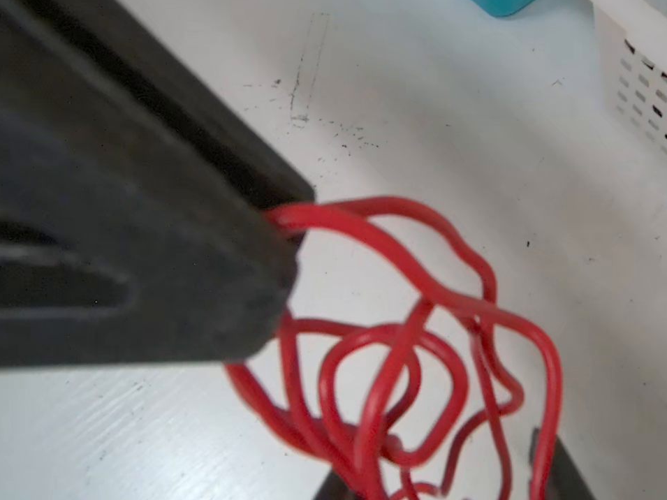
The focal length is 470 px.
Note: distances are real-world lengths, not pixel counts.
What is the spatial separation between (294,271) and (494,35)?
10.96 inches

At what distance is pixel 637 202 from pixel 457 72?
130 millimetres

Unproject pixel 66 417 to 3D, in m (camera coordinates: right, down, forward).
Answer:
(-0.119, 0.071, 0.269)

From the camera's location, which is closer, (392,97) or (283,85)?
(392,97)

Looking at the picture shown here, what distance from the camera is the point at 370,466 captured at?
0.081 metres

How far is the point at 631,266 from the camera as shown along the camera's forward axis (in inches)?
8.19

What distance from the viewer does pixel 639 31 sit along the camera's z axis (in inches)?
5.32

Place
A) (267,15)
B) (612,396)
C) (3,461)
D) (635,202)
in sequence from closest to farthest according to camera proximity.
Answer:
(612,396) → (635,202) → (3,461) → (267,15)

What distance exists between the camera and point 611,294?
0.680 feet

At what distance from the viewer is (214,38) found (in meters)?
0.340

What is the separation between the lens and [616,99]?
211 millimetres

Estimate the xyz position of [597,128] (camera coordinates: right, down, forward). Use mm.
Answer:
(150, -64, 236)

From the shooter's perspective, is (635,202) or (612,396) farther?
(635,202)

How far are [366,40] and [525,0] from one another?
0.351 ft

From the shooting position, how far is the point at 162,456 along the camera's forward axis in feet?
0.814

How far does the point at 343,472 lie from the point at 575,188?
0.203m

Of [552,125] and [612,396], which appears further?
[552,125]

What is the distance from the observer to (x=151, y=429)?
0.835 feet

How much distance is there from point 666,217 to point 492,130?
0.104m

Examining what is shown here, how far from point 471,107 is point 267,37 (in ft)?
0.496

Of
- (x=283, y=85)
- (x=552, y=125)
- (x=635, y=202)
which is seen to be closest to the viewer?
(x=635, y=202)

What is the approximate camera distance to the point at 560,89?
0.251 m

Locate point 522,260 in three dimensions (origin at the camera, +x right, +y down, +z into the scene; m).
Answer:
(0.096, 0.006, 0.226)
